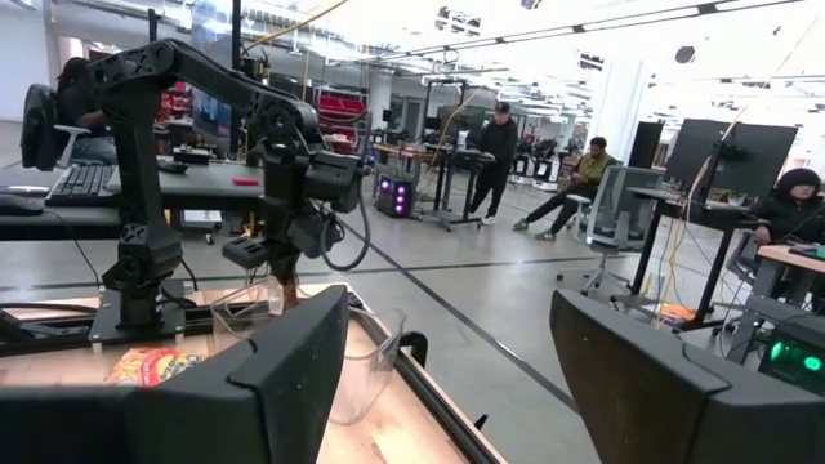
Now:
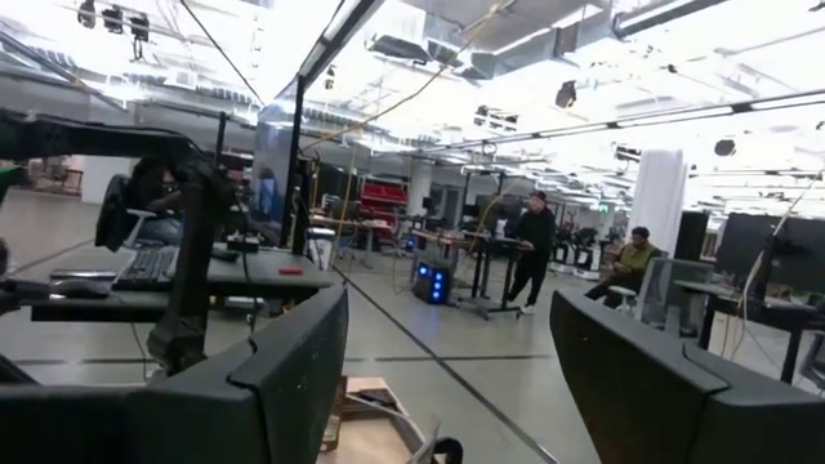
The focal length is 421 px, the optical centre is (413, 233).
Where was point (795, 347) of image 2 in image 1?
[726, 244]
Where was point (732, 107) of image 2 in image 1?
[698, 8]
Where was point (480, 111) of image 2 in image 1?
[441, 13]
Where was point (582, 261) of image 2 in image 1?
[541, 172]
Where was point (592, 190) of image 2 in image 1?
[553, 101]
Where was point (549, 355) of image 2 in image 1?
[508, 263]
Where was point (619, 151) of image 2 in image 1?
[582, 58]
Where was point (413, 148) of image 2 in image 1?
[370, 56]
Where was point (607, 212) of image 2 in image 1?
[568, 123]
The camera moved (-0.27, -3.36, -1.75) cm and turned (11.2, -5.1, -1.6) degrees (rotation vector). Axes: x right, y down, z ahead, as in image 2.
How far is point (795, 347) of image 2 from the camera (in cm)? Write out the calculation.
In image 1: (726, 244)
Lens distortion: small
With the camera's turn undone = (726, 244) rotated by (-11.2, 5.1, 1.6) degrees = (797, 342)
Shift in y = 342 − 347 = -5 px, too small to triangulate
Estimated depth ≈ 265.7 cm
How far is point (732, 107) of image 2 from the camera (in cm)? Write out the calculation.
In image 1: (698, 8)
Lens distortion: small
With the camera's turn undone = (698, 8) rotated by (-11.2, 5.1, 1.6) degrees = (735, 102)
Shift in y = 102 − 107 = -5 px, too small to triangulate
Estimated depth ≈ 408.8 cm
